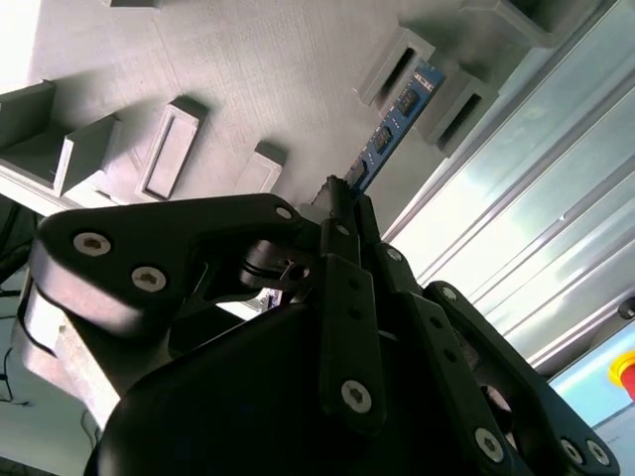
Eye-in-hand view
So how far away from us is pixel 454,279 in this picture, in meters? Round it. 0.26 meters
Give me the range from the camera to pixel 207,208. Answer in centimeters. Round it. 10 centimeters
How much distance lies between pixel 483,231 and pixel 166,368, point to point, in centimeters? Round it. 22 centimeters
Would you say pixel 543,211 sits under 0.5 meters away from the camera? yep
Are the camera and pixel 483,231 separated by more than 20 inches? nope
